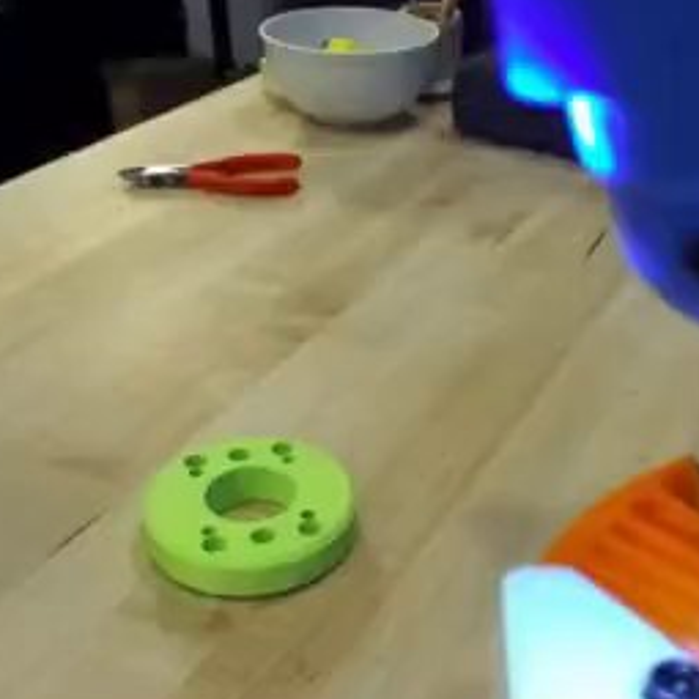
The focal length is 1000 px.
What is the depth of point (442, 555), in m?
0.426
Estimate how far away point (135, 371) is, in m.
0.536
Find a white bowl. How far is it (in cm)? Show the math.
Position in the image: (357, 86)
Endpoints: (264, 67), (428, 67)
Size in pixels = 428 - 264 = 164 px
True size ≈ 13.7 cm
Depth = focal length * true size / size in pixels = 1000 * 13.7 / 164 = 83.5 cm
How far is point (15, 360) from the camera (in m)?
0.540
